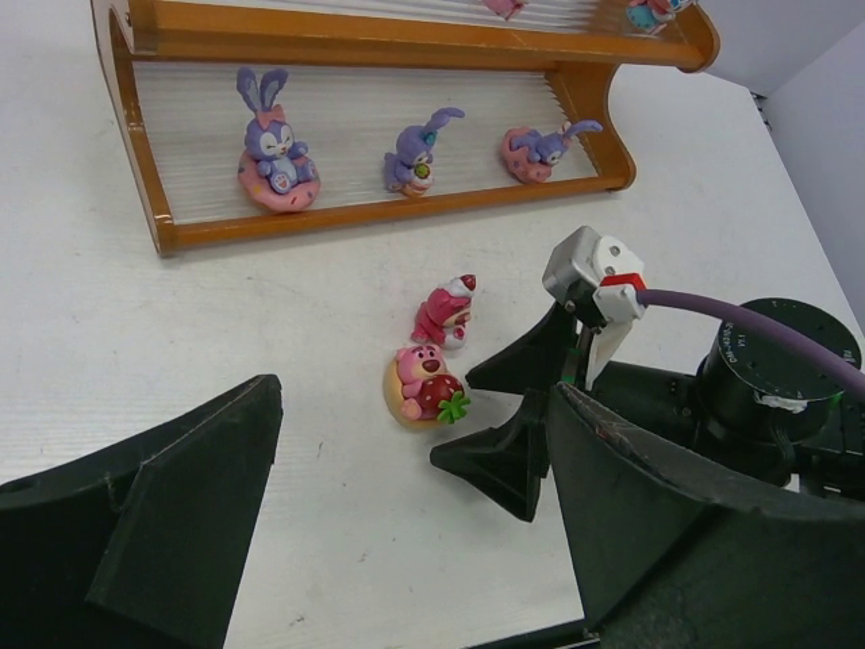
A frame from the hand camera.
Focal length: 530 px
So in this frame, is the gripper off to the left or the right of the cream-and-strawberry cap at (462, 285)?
left
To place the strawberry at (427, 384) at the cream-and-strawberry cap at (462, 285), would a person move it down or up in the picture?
up
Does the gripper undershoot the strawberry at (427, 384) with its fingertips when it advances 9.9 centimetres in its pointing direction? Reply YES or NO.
YES
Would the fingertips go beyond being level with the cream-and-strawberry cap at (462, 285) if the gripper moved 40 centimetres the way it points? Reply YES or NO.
YES
